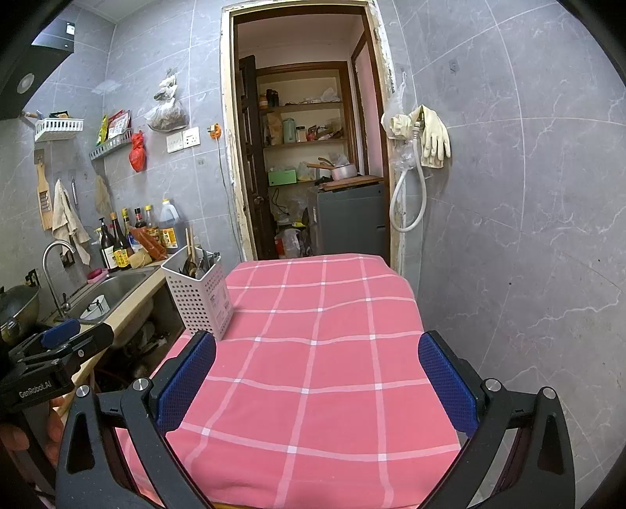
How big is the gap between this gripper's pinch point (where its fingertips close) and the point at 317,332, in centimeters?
31.3

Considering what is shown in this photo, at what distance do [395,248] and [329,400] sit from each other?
97.8 cm

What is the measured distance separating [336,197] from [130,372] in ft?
4.591

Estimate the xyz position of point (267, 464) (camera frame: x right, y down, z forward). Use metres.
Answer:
(-0.051, 0.221, 0.194)

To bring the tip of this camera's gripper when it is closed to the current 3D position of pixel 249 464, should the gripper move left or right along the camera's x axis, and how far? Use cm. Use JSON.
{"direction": "left", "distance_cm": 7.4}

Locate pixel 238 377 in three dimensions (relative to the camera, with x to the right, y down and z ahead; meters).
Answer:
(-0.115, 0.172, 0.326)

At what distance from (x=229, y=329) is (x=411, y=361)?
13.77 inches

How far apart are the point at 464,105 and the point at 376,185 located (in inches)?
33.37

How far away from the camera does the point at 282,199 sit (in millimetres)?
2252

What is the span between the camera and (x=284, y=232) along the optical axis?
2050mm

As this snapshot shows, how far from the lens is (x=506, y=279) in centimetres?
52.5

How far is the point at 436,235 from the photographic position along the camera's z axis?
941 mm

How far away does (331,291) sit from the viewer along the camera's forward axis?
0.566 metres

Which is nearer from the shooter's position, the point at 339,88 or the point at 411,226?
the point at 411,226

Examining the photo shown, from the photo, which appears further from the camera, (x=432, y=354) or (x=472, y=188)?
(x=472, y=188)

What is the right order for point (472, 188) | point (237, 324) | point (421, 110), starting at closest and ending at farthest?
point (237, 324), point (472, 188), point (421, 110)

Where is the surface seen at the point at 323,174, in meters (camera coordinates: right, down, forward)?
(0.085, -0.835, 2.122)

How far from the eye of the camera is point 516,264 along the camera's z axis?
481 mm

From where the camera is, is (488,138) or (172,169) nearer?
(488,138)

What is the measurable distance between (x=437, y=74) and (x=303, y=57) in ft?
5.592

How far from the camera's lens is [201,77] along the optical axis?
750mm

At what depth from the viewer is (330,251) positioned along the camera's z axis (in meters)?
1.497

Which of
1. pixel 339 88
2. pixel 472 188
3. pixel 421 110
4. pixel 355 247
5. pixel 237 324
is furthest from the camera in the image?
pixel 339 88

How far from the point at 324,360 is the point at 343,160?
6.541ft

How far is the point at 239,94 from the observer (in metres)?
0.908

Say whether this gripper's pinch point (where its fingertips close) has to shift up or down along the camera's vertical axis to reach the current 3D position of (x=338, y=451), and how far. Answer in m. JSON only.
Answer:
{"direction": "down", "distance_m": 0.176}

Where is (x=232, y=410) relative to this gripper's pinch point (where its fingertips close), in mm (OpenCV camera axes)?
(-109, 156, 135)
